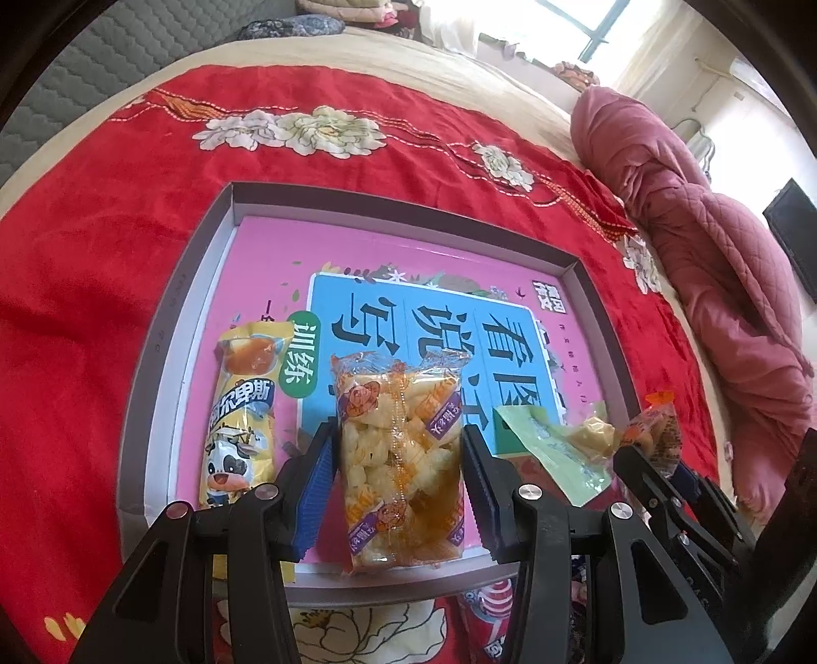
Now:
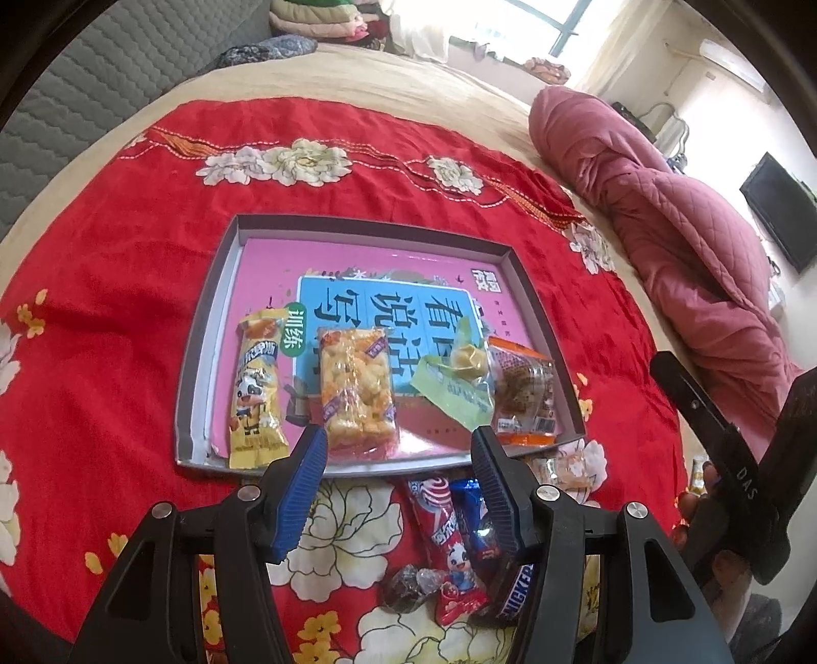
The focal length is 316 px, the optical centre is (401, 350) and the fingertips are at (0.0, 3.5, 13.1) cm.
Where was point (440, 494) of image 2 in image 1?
[501, 599]
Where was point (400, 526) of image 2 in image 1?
[442, 633]
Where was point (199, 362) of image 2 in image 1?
[158, 395]
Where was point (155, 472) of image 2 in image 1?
[100, 555]
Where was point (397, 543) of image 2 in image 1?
[436, 652]
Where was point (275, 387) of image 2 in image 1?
[269, 452]
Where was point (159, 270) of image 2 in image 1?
[123, 255]
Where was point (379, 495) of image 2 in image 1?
[419, 603]
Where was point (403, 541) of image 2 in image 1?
[444, 648]
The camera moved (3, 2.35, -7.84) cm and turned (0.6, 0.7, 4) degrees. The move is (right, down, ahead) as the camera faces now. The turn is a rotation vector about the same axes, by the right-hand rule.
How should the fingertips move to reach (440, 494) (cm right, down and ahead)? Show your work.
Match in image 1: (501, 599)
Lens distortion: too large to triangulate
Estimated depth ≈ 18.8 cm
Right of the camera ≈ 2.5 cm
Down from the camera ≈ 9.3 cm
From the fingertips = (right, down, depth) - fingertips = (2.5, 9.3, 18.8) - (0.0, 3.5, 13.1) = (2.5, 5.8, 5.7) cm
Is that point where the fingertips would close? no
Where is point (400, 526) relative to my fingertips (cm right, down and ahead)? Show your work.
Match in image 1: (442, 633)
Lens distortion: too large to triangulate
Estimated depth ≈ 18.6 cm
Right of the camera ≈ -0.1 cm
Down from the camera ≈ 11.7 cm
From the fingertips = (right, down, depth) - fingertips = (-0.1, 11.7, 18.6) - (0.0, 3.5, 13.1) = (-0.1, 8.2, 5.5) cm
Is that point where the fingertips would close? no
